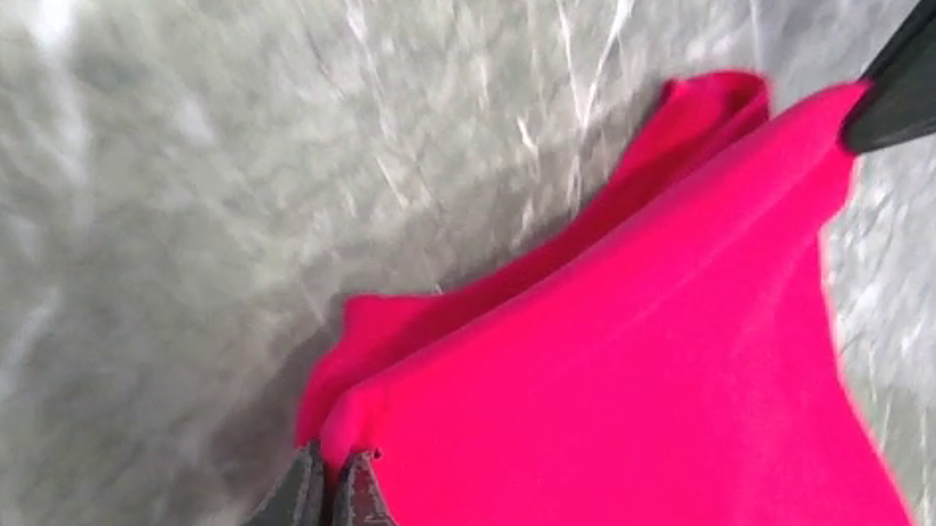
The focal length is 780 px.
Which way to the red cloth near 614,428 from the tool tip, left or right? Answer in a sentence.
To line up with the red cloth near 614,428, the gripper must shift right.
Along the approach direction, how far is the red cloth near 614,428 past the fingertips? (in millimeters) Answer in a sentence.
In the gripper's forward direction, the gap from the tips to the red cloth near 614,428 measures 61 mm.
